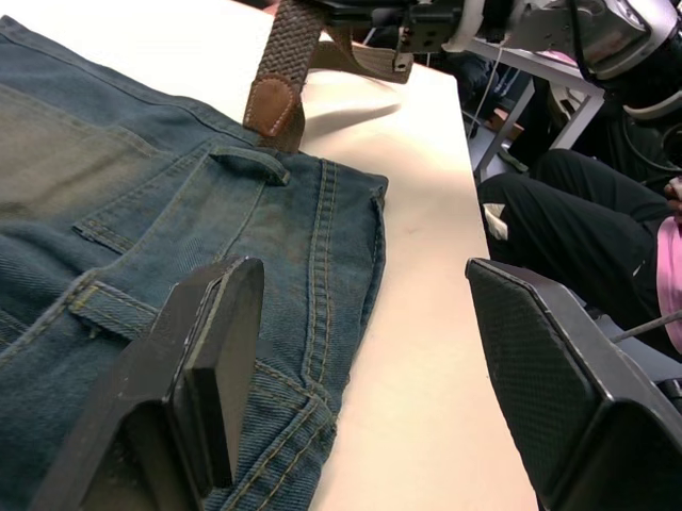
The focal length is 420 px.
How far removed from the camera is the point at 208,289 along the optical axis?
0.237 ft

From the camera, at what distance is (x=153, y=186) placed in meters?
0.255

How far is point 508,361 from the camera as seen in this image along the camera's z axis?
0.078m

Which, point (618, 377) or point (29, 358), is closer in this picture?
point (618, 377)

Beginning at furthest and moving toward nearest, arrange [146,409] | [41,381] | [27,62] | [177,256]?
[27,62] > [177,256] > [41,381] > [146,409]

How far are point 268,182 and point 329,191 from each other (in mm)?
44

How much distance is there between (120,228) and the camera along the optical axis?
0.219 m

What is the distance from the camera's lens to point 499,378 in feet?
0.271

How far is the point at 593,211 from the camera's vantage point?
821 millimetres

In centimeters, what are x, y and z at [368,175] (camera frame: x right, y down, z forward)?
(2.2, -6.4, 33.5)

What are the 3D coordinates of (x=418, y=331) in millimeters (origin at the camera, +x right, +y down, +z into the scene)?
(44, 43, 237)

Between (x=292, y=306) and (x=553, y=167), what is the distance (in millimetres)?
922

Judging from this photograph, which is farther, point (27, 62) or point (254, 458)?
point (27, 62)

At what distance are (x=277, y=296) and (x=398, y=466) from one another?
0.319 feet

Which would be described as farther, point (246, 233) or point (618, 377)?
point (246, 233)

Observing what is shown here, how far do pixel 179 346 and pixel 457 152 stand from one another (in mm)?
432

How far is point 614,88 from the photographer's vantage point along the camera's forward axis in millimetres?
319

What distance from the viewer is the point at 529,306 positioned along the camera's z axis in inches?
2.77

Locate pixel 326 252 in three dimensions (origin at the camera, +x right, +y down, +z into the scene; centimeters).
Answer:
(-0.8, -0.2, 25.6)

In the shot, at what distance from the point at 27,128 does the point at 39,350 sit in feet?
0.592

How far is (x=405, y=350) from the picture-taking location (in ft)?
0.736

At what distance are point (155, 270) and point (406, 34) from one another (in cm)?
21.4

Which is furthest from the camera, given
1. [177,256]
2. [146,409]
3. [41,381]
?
[177,256]
